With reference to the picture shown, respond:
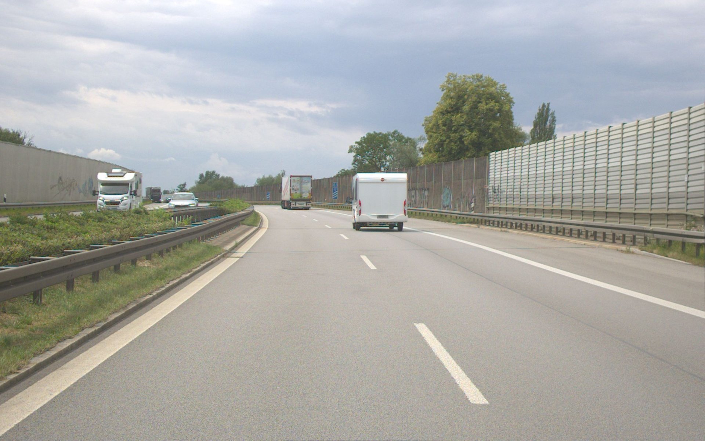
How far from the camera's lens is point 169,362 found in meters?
11.7

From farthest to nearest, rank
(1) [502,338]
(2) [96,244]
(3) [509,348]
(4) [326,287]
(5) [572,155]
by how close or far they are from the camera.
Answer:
(5) [572,155], (4) [326,287], (2) [96,244], (1) [502,338], (3) [509,348]

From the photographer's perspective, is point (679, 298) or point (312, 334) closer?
point (312, 334)

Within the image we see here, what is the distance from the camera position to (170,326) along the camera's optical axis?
15048 mm

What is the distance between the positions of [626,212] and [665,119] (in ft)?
18.0

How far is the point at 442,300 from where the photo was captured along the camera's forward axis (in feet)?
63.1

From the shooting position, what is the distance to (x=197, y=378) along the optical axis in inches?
422

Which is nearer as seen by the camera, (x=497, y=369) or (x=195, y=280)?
(x=497, y=369)

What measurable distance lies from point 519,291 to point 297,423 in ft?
42.4

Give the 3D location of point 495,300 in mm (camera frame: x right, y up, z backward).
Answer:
(2234, -1283, -19337)

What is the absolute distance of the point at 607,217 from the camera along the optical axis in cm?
4904

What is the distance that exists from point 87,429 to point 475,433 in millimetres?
2590

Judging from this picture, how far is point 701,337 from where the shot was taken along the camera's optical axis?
14518 mm

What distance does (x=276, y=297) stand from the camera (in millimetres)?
19432

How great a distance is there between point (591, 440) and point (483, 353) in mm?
4514

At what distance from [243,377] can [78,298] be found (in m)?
5.66

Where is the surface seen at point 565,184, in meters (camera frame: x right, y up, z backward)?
(9.79, 1.41, -57.19)

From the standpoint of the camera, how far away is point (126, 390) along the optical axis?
9.99 metres

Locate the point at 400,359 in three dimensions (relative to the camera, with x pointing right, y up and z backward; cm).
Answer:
(49, -138, -1218)

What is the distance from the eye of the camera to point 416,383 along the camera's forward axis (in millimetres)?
10690

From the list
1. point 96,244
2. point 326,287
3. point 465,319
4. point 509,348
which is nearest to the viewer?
point 509,348

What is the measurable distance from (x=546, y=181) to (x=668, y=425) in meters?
53.3

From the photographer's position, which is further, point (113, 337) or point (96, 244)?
point (96, 244)
